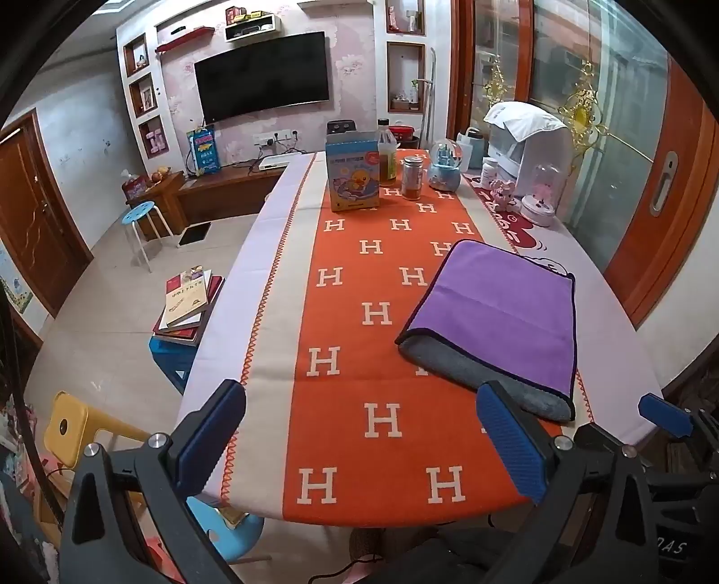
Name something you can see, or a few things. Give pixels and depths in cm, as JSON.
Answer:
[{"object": "orange table runner", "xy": [360, 315], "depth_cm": 44.1}, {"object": "yellow duck", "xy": [357, 177], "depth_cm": 60.0}, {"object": "small jar", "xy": [412, 178], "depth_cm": 64.6}, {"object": "oil bottle", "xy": [387, 155], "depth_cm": 68.4}]

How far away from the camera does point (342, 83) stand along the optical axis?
168.6 centimetres

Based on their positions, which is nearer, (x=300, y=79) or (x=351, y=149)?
(x=351, y=149)

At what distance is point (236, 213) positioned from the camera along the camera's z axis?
7.026 ft

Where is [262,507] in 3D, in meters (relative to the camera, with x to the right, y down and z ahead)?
(-0.114, 0.242, 0.249)

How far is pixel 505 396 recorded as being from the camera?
9.3 cm

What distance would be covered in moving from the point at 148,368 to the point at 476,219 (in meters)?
1.704

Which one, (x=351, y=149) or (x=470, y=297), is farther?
(x=351, y=149)

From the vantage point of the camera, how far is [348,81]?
5.478 feet

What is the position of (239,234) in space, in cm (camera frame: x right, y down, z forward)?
(-93.1, -55.2, 199.1)

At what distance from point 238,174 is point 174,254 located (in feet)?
2.798

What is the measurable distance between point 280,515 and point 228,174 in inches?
95.11

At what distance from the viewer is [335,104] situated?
182.5 cm

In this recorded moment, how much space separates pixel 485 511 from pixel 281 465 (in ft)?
0.847

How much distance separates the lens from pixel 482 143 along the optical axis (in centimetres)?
80.5

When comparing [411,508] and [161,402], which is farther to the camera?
[161,402]

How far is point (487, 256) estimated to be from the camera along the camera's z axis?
20.58 inches

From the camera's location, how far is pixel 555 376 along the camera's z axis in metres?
0.337
